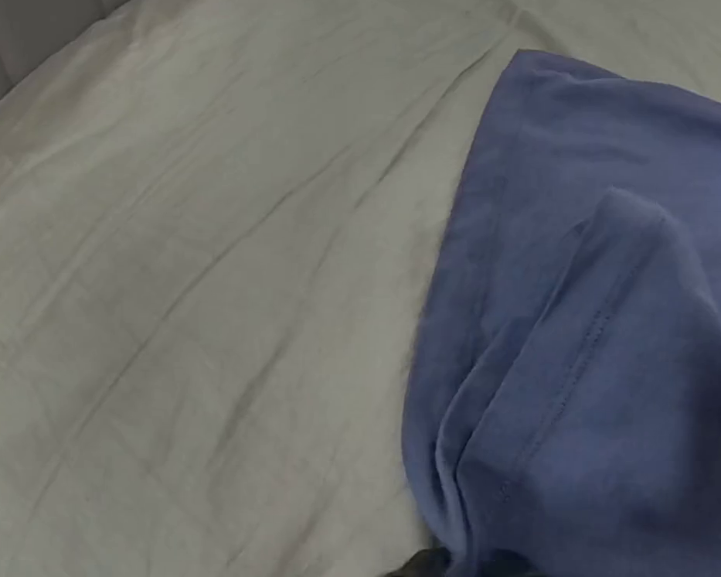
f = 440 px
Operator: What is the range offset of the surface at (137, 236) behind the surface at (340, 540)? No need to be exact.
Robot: 82 mm
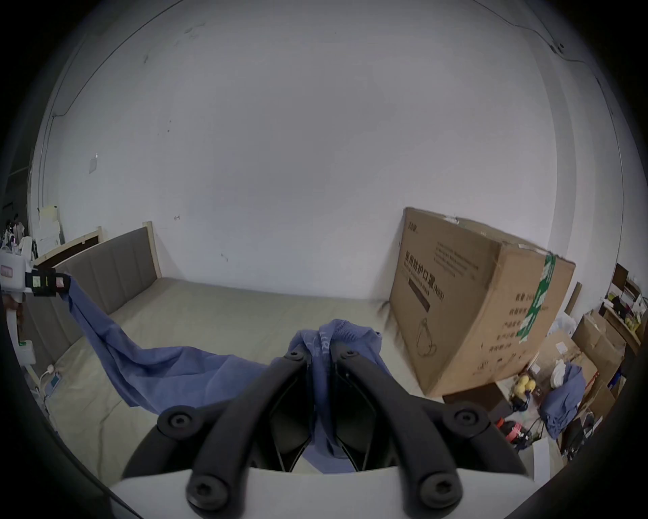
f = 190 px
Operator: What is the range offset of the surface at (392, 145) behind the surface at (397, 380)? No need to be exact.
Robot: 222 mm
